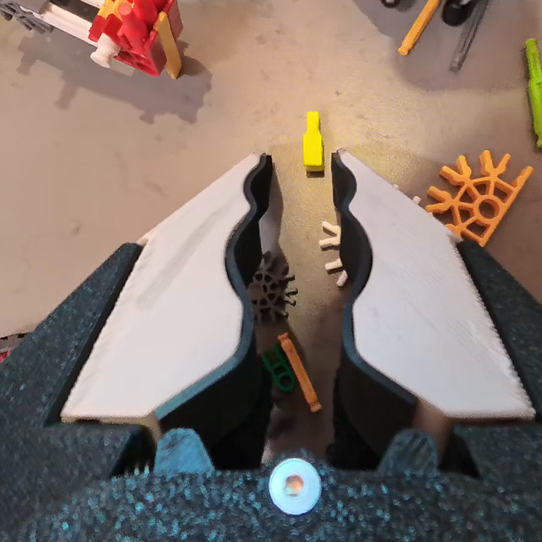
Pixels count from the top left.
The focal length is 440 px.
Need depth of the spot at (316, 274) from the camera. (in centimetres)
14.9 centimetres.
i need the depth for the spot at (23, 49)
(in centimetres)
17.2 centimetres.
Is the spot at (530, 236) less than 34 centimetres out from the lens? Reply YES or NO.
YES.
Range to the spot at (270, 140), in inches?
6.0 inches.
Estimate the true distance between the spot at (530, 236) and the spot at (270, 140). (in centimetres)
9.2 centimetres.
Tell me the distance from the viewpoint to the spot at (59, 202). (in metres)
0.168 metres.
